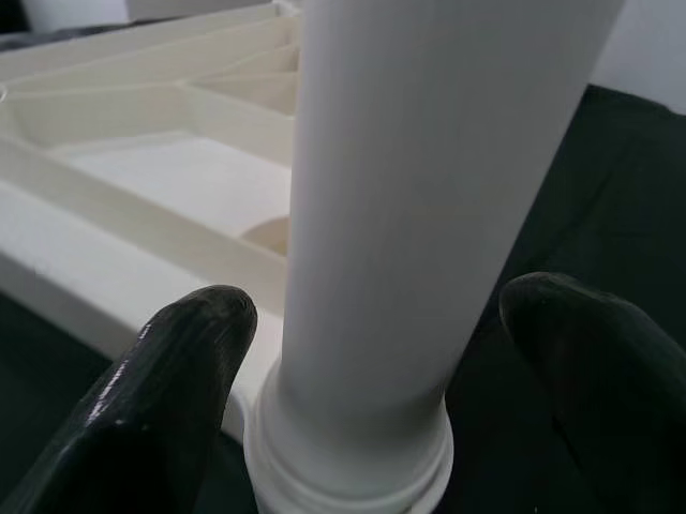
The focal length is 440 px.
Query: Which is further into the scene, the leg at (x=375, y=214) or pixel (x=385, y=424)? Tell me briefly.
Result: Pixel (x=385, y=424), I'd say.
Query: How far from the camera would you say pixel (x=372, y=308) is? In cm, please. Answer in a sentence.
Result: Its depth is about 6.7 centimetres.
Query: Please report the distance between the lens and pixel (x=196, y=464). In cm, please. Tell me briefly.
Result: Looks like 6.5 centimetres.
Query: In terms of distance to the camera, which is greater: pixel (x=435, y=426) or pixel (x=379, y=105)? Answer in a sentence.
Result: It would be pixel (x=435, y=426).
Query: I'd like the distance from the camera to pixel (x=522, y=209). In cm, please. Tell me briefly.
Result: Approximately 6.6 centimetres.
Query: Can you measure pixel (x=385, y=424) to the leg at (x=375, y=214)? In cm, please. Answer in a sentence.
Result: They're about 4.5 centimetres apart.
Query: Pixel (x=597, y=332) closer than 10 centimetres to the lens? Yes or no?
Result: Yes.
